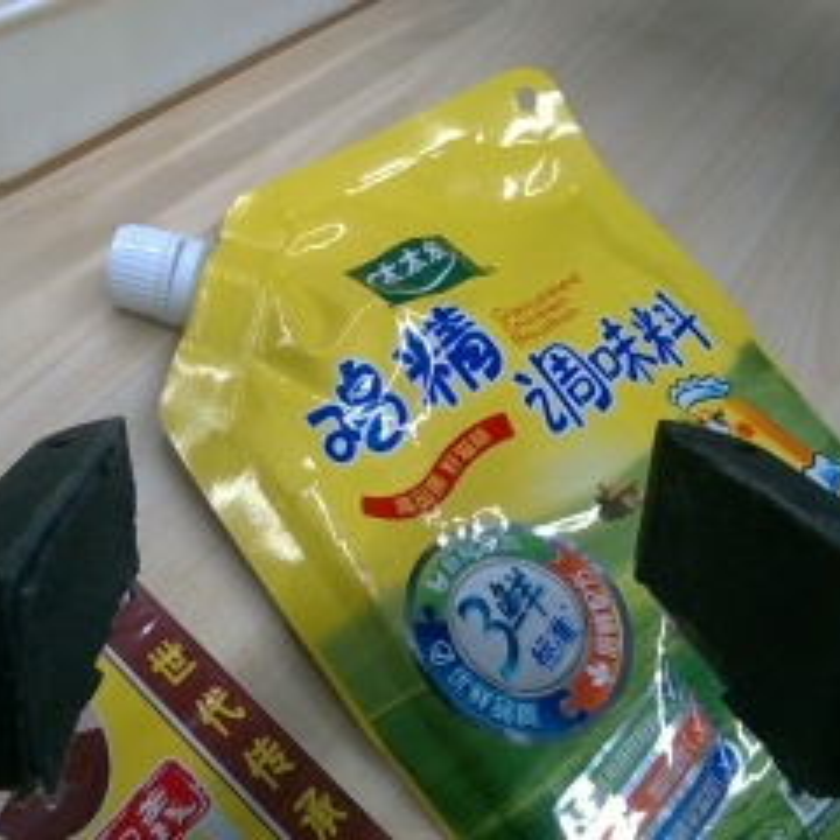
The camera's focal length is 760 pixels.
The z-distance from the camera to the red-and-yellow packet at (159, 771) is 11.5 cm.
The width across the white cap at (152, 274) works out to 2.0 cm.
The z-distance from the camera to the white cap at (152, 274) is 17.1 cm.
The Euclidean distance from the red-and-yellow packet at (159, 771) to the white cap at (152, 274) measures 10.4 cm.
